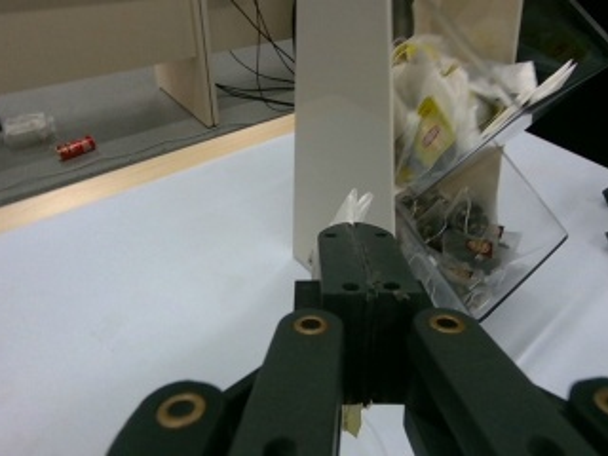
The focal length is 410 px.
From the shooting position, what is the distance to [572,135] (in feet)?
2.684

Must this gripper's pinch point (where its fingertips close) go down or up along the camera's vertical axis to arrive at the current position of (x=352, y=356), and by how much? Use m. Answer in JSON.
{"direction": "down", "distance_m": 0.020}

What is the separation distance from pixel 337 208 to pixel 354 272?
209mm

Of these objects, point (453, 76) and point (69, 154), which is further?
point (69, 154)

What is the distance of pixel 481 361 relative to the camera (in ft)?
0.200

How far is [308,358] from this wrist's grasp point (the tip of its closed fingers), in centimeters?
5.2

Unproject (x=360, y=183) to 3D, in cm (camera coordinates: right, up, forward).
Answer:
(3.7, 2.9, 26.7)

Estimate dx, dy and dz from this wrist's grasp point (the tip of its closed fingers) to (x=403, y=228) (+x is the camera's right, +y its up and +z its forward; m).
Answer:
(0.049, 0.006, 0.146)

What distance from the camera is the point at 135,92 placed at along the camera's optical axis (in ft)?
6.921

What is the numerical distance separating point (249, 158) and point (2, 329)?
11.75 inches

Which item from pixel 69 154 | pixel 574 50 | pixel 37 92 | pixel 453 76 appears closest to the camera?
pixel 453 76

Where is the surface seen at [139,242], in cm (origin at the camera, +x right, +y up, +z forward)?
(-15.4, -1.3, 39.2)

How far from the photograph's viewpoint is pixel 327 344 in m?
0.066

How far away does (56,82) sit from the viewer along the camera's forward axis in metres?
1.413

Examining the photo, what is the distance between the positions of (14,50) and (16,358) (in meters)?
1.373

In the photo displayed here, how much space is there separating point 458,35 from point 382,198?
0.494 feet

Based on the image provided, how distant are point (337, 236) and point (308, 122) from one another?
0.169 meters

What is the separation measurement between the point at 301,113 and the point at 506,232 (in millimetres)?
191

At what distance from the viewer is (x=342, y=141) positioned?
26.3 cm

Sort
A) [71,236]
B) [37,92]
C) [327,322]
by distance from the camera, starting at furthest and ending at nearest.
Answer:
[37,92] → [71,236] → [327,322]

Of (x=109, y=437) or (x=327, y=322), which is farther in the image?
(x=109, y=437)

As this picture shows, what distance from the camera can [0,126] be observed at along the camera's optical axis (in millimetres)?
1776

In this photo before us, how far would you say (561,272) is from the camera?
38.1 centimetres

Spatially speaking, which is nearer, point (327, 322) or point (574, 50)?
point (327, 322)

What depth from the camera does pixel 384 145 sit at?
0.771ft

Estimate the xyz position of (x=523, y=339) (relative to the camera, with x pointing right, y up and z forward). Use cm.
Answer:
(17.7, -9.0, 32.4)

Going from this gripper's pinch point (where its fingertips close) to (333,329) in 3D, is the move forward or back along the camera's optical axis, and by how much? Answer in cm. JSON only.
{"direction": "back", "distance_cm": 4.2}
